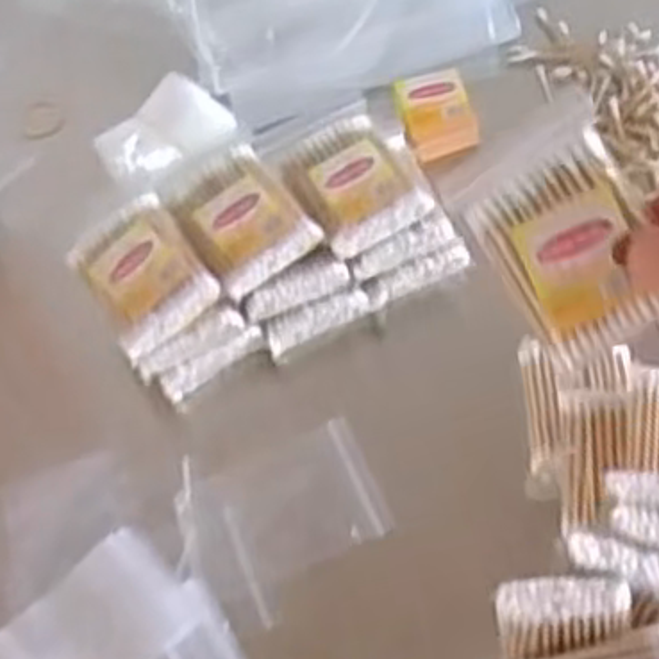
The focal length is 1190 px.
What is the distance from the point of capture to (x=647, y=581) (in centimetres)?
50.6

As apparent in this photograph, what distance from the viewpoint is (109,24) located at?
30.57 inches

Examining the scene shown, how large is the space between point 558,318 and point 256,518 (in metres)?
0.239

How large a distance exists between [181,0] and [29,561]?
1.089 feet

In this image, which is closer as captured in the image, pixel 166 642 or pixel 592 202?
pixel 592 202

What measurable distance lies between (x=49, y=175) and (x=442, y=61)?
0.268 metres

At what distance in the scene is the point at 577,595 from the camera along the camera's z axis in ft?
1.669

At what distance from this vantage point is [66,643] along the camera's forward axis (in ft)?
1.916

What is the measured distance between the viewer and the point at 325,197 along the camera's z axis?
2.036 feet

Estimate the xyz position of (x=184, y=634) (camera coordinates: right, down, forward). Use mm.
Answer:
(-68, 144, 570)

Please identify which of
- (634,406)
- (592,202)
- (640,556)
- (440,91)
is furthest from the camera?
(440,91)

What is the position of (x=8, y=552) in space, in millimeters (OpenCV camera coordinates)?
(-161, 112, 607)

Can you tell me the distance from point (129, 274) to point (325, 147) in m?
0.126

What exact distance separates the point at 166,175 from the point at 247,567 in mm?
209

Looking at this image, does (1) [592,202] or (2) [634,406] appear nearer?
(1) [592,202]

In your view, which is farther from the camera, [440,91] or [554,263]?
[440,91]

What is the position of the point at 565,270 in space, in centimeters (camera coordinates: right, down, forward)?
(8.4, -2.1, 42.3)

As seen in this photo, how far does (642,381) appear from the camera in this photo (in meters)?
0.564

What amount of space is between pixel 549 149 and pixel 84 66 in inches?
17.50

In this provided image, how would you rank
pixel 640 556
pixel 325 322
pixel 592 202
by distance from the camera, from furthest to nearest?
pixel 325 322 → pixel 640 556 → pixel 592 202

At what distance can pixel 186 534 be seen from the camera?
1.986 feet

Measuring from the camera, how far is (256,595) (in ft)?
1.930

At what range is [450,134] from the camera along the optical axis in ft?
2.294
